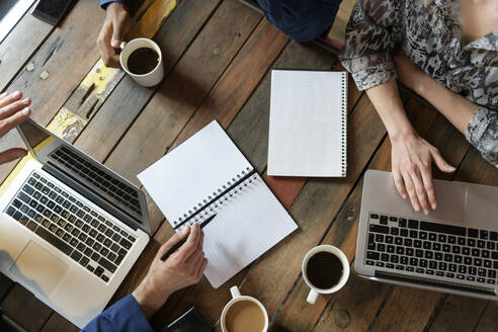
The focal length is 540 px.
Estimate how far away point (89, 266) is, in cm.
112.4
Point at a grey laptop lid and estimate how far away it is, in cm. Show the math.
Position in the image: (87, 176)
Endpoints: (18, 126), (150, 224)
Apparent size = sqrt((150 - 18)**2 + (224 - 126)**2) = 164 px
True size ~ 32.2 cm
Depth = focal length * true size / apparent size = 540 * 32.2 / 164 = 106.0 cm
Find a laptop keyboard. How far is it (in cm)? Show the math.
Position in the image: (71, 226)
Endpoints: (18, 191), (121, 260)
Apparent size = sqrt((121 - 18)**2 + (260 - 191)**2) = 124 px
True size ~ 26.1 cm
Depth = focal length * true size / apparent size = 540 * 26.1 / 124 = 113.7 cm
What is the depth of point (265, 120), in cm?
121.1
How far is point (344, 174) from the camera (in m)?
1.165
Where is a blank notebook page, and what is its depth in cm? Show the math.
Position in the image: (193, 171)
Endpoints: (154, 200), (233, 143)
Apparent size = sqrt((233 - 154)**2 + (200 - 143)**2) = 97 px
True size ~ 21.5 cm
Depth = focal length * true size / apparent size = 540 * 21.5 / 97 = 119.7 cm
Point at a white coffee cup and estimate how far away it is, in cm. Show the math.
Position in the image: (341, 280)
Endpoints: (312, 304), (335, 247)
Apparent size = sqrt((335 - 312)**2 + (304 - 247)**2) = 61 px
True size ~ 12.3 cm
Depth = focal length * true size / apparent size = 540 * 12.3 / 61 = 108.9 cm
